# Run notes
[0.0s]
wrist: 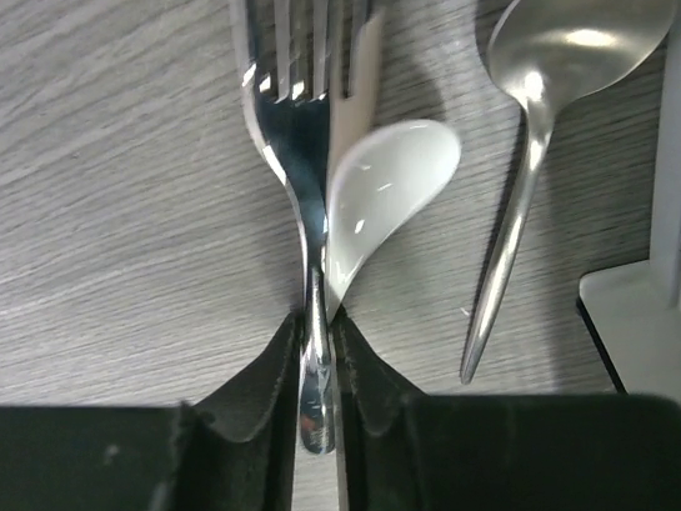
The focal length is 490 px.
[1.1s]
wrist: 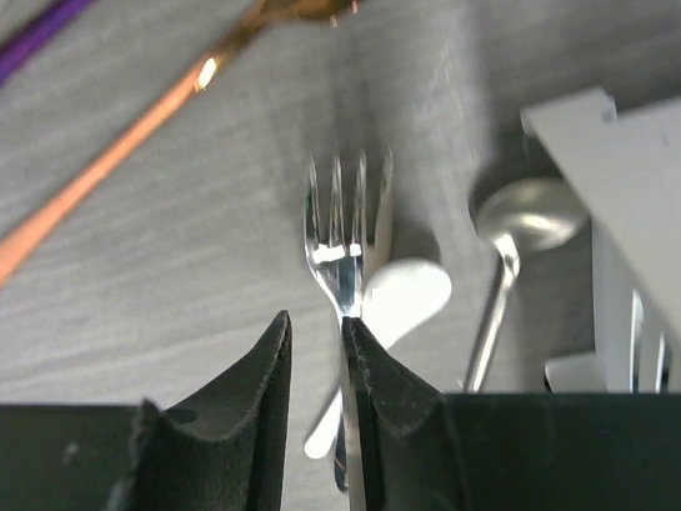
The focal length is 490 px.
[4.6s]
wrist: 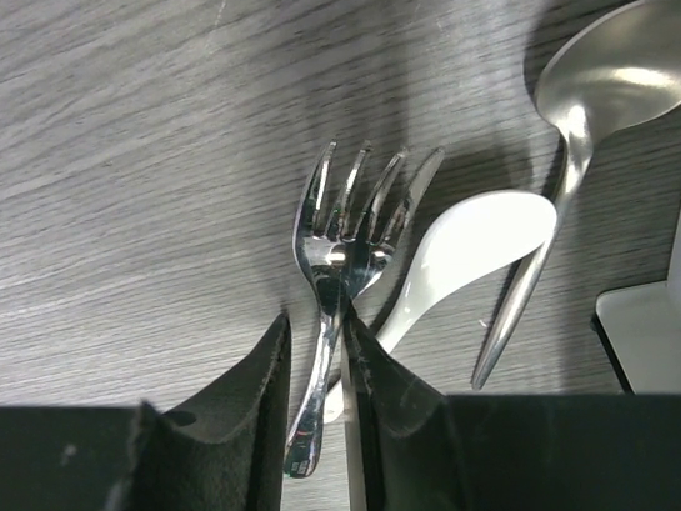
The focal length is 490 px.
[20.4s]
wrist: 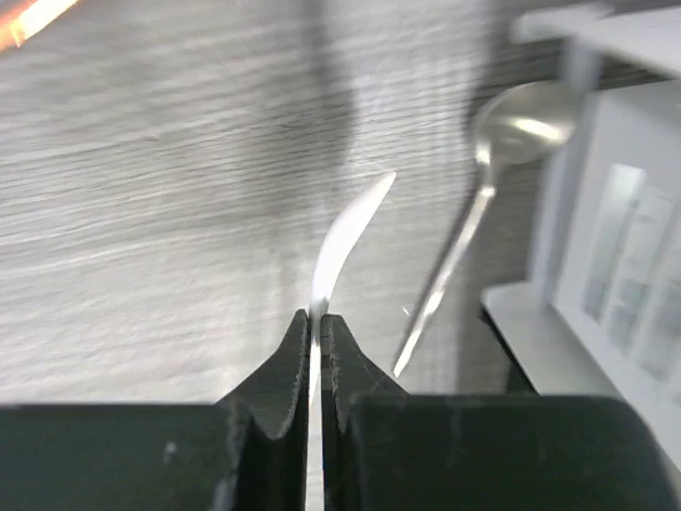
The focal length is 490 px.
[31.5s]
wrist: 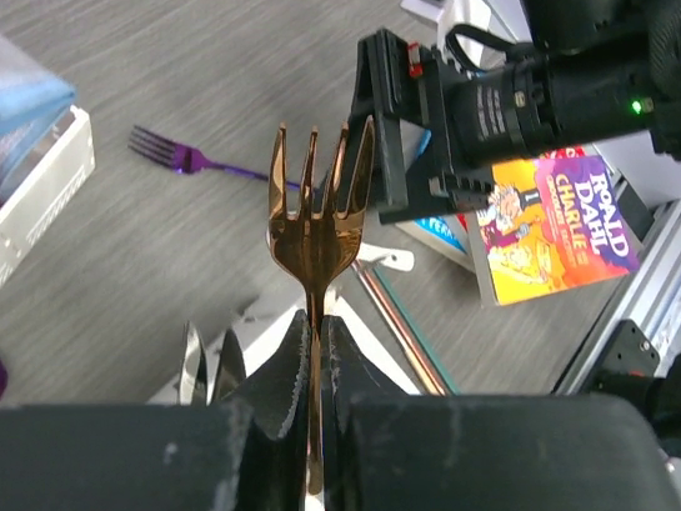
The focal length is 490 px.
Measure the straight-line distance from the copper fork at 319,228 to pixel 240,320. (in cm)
26.1 cm
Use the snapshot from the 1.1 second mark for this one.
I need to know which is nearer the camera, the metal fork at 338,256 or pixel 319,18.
pixel 319,18
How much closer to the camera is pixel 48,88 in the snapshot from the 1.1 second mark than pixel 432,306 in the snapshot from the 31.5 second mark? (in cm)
33.5 cm
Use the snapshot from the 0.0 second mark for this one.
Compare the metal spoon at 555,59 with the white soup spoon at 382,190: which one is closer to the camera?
the metal spoon
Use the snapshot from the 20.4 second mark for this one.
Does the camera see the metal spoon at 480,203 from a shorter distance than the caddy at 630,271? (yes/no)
no
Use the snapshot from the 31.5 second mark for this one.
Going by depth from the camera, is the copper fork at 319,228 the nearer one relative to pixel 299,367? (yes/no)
no
